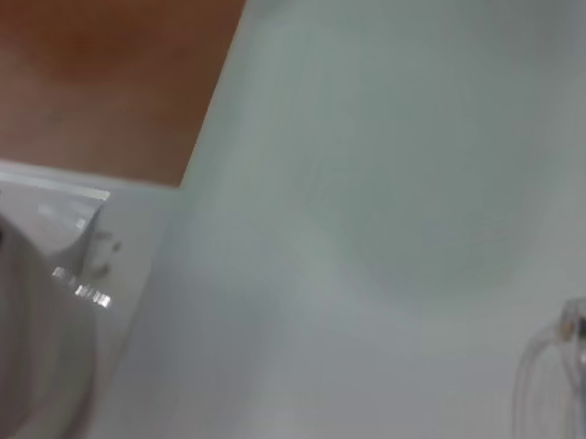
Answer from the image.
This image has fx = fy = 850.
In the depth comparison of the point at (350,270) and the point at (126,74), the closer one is the point at (350,270).
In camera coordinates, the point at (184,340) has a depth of 29.6 cm.
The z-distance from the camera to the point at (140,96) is 103.9 cm.
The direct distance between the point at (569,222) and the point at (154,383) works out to 15.4 cm.
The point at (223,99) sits 32.0 cm from the camera.
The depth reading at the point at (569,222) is 30.0 cm.
